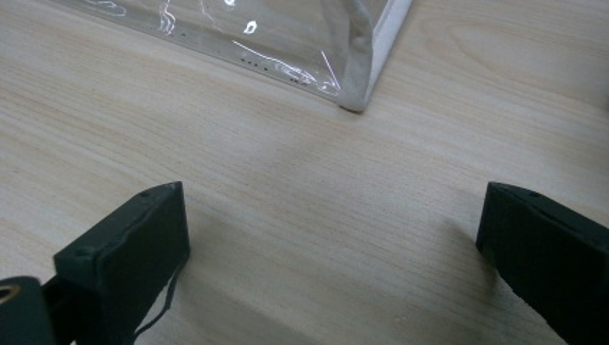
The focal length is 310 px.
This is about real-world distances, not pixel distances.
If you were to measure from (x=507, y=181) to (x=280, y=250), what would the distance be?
8.1 cm

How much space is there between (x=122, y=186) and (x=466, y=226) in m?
0.11

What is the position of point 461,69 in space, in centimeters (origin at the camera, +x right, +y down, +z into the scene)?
(6.7, -4.3, 13.1)

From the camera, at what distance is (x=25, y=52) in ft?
0.44

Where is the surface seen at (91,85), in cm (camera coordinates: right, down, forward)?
(-8.6, -3.5, 12.6)

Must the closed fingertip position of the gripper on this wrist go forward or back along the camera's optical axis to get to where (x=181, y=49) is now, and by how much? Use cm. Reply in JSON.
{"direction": "forward", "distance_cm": 2.4}

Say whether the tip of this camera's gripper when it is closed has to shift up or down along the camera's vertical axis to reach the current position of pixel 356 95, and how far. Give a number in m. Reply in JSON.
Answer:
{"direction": "up", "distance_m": 0.036}

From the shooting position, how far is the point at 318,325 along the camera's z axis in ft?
0.28

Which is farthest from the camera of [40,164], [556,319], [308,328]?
[40,164]

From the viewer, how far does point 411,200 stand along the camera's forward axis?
0.10 metres

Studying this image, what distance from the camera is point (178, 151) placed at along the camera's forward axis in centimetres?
11.1

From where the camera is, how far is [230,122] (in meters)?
0.12

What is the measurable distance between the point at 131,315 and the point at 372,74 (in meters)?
0.11

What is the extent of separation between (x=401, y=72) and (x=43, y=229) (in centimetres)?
14.0

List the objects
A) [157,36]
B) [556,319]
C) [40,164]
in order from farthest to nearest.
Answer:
1. [157,36]
2. [40,164]
3. [556,319]

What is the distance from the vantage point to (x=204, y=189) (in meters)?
0.10

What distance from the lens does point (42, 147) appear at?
11.2 cm

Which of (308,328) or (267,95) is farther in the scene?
(267,95)

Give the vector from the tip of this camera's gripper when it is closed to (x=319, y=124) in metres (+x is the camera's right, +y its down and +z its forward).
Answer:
(-0.003, -0.024, 0.005)

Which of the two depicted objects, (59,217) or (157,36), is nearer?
(59,217)

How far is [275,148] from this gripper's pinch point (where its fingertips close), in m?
0.02

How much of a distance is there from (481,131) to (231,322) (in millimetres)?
108

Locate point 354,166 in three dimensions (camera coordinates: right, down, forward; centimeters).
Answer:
(1.7, -0.2, 10.9)

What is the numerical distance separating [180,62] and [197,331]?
10.4 centimetres

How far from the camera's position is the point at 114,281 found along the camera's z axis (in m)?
0.05

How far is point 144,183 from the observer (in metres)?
0.10
